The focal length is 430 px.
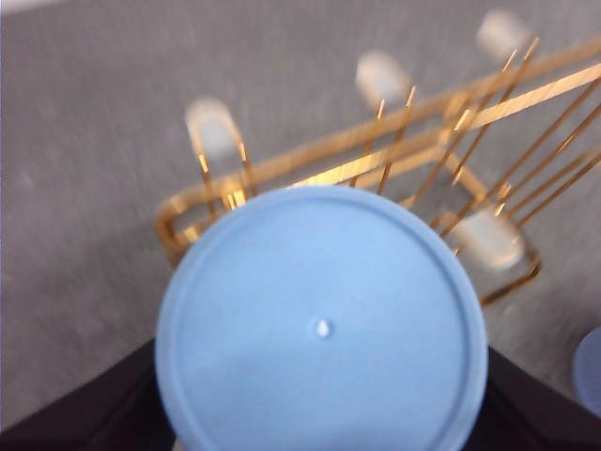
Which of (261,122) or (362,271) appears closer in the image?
(362,271)

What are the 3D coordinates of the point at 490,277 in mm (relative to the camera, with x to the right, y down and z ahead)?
(130, 39, 313)

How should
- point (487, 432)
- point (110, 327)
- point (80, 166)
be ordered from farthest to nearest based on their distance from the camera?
point (80, 166), point (110, 327), point (487, 432)

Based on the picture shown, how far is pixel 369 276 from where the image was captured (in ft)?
0.27

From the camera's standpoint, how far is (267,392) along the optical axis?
7.4 centimetres

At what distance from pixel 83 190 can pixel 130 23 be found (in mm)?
190

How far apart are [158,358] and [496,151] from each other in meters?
0.36

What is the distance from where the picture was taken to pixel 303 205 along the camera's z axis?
0.277 feet

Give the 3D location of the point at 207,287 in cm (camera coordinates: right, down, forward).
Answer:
(-2.0, 1.2, 7.9)

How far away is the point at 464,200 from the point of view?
342mm

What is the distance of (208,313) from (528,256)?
0.31 m

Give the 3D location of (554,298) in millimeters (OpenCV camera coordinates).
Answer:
(174, 53, 309)

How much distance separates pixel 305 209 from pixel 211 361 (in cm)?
3.3

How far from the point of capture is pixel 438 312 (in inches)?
3.17

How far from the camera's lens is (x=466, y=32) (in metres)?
0.44

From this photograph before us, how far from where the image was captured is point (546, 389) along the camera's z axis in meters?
0.08

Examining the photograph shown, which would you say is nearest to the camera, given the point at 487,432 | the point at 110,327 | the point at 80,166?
the point at 487,432

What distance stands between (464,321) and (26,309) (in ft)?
0.99

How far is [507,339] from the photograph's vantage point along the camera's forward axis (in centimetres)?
29.3

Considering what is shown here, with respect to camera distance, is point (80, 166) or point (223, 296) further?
point (80, 166)

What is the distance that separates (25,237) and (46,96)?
0.443 feet

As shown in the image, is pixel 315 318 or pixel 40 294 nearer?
pixel 315 318

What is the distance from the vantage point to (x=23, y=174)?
33.2 cm
